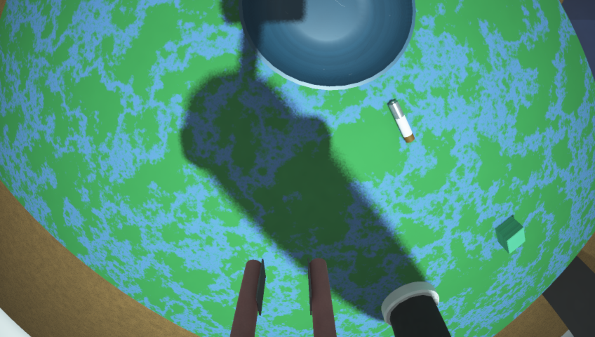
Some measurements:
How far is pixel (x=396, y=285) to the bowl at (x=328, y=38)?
32.8 centimeters
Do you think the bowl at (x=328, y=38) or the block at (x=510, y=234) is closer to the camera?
the bowl
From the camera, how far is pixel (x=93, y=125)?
25.4 centimeters
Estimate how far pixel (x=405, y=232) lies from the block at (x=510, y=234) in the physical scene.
16.4 centimeters
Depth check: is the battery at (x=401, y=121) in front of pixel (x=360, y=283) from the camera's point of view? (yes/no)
yes
